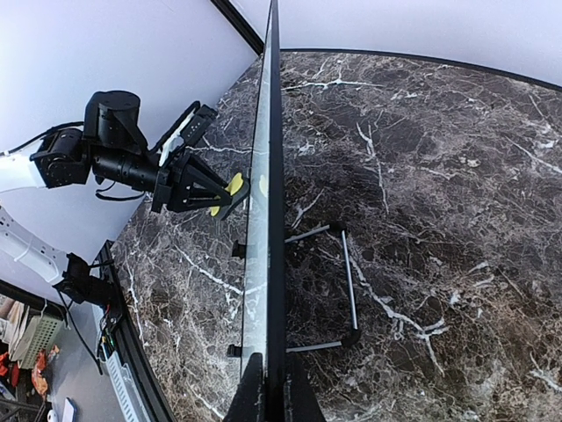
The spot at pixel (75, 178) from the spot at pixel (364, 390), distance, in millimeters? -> 435 millimeters
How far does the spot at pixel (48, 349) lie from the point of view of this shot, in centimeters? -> The camera is 72.1 centimeters from the spot at pixel (48, 349).
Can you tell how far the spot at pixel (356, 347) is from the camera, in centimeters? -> The spot at pixel (356, 347) sits about 29.1 centimeters away.
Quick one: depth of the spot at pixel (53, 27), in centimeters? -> 47.9 centimeters.
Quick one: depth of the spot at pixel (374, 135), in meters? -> About 0.413 meters from the camera.
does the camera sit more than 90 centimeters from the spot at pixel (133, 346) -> no
